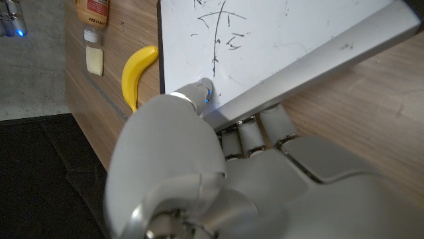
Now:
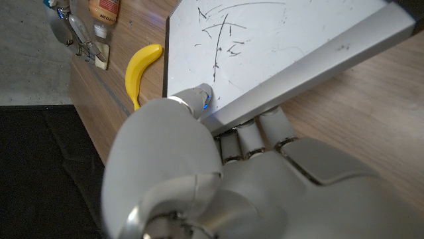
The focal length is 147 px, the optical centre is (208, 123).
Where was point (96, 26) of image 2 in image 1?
[86, 31]
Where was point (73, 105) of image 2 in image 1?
[71, 114]
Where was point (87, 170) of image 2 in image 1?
[90, 180]
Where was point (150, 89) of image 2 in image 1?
[149, 93]
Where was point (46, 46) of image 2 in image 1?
[37, 55]
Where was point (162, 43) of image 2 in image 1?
[158, 44]
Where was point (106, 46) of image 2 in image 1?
[100, 50]
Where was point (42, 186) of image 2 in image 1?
[46, 201]
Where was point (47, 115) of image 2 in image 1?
[45, 126]
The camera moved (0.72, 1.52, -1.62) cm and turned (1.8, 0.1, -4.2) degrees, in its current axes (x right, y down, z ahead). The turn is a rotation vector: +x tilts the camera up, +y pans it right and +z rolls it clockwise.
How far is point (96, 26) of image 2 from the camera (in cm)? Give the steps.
Match in image 1: (86, 31)
Lens distortion: small, but non-square pixels can throw off triangulation
Depth ≈ 45.3 cm
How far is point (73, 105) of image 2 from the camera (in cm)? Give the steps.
Match in image 1: (71, 114)
Lens distortion: small
With the camera's turn undone = (71, 114) rotated by (-1.8, -0.1, 4.2) degrees = (72, 109)
Parallax in y = 109 - 105 = 4 px, too small to triangulate
Depth ≈ 78.8 cm
